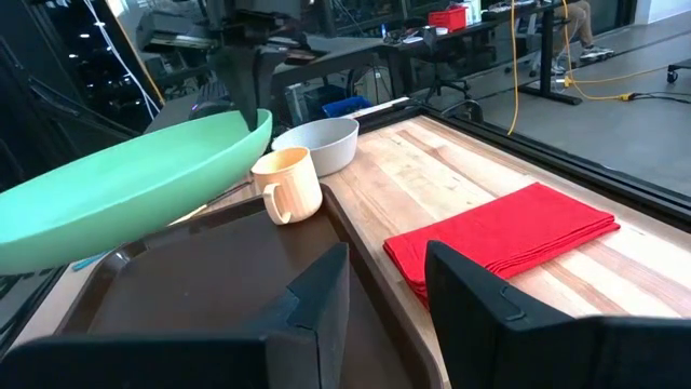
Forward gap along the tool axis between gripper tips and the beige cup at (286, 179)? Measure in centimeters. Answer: Close to 35.2 centimeters.
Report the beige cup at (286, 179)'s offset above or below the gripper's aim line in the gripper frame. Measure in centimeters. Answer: The up/down offset of the beige cup at (286, 179) from the tool axis, in the end effector's frame, is 9.0 centimeters down.
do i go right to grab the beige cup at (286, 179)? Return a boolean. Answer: false
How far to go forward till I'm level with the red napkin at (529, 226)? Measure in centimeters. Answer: Approx. 25.2 centimeters.
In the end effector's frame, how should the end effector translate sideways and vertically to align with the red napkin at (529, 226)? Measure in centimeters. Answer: It's 18.4 centimeters right and 11.1 centimeters down in the gripper's frame.
